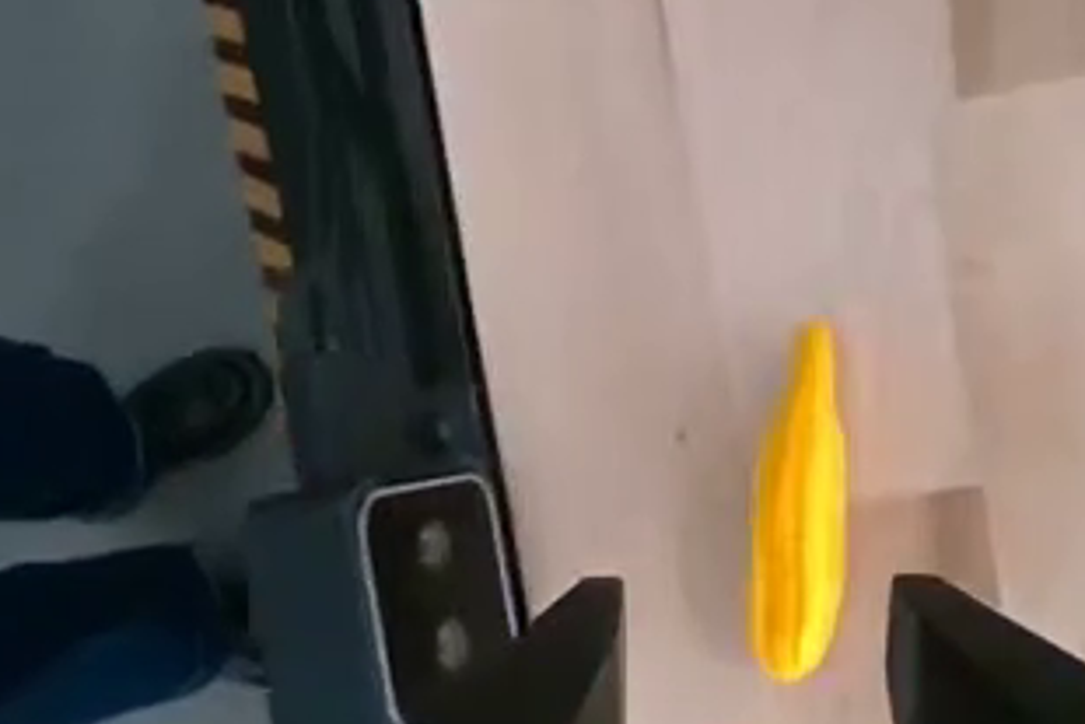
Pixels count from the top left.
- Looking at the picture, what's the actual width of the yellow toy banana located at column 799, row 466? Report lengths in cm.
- 1.6 cm
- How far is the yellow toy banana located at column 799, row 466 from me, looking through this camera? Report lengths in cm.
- 20.9 cm
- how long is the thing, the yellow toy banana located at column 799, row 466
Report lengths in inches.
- 2.6 in
